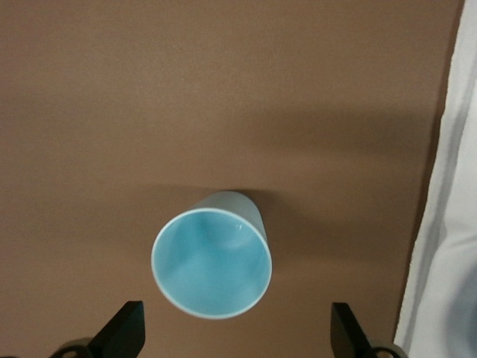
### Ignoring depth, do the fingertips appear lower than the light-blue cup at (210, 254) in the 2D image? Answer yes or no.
Yes

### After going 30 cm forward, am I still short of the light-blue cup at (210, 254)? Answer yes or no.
No

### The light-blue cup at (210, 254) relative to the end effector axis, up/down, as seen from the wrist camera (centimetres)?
Up by 0.6 cm

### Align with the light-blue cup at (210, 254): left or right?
Left

